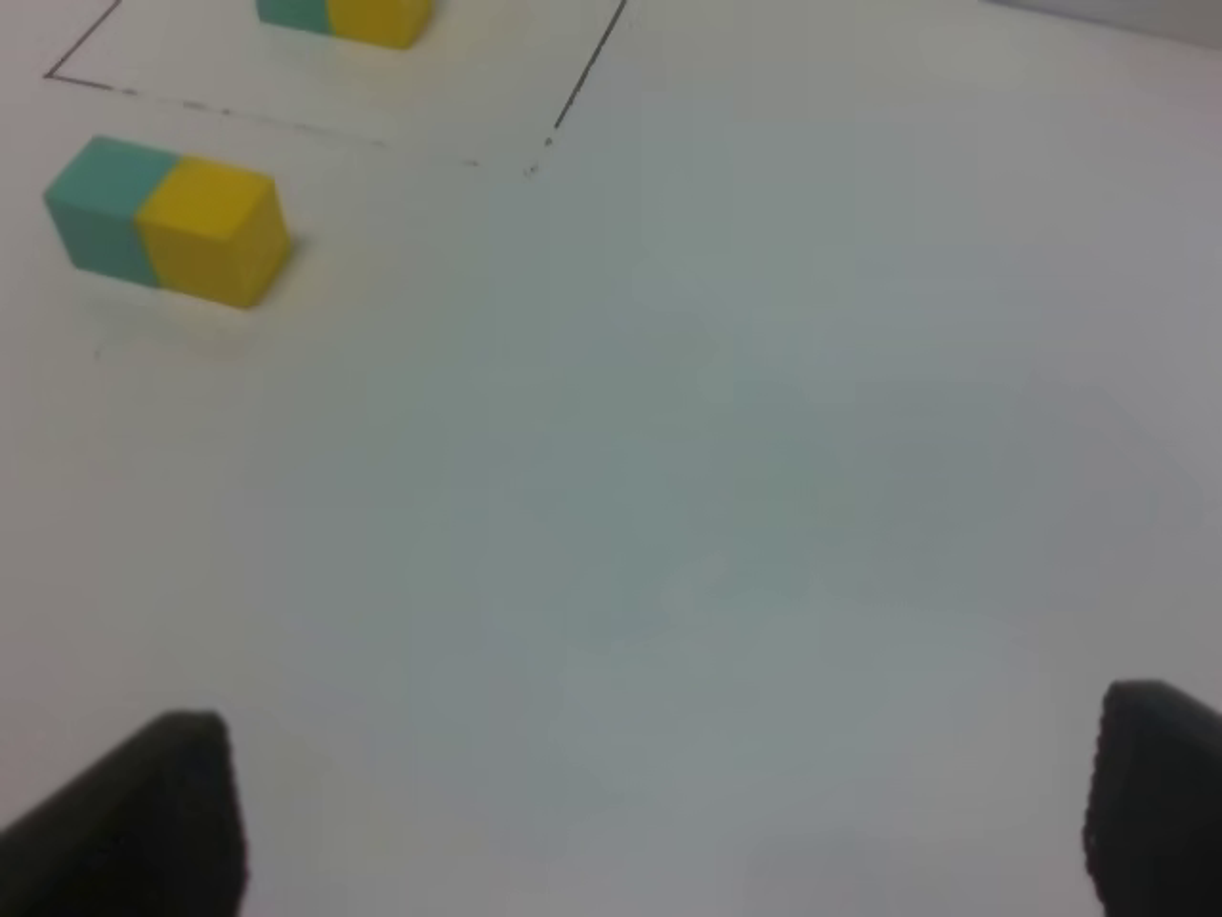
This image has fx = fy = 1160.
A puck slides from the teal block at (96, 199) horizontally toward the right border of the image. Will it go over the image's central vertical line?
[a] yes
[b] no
[a]
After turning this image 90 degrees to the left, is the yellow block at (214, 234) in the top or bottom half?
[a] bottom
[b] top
[a]
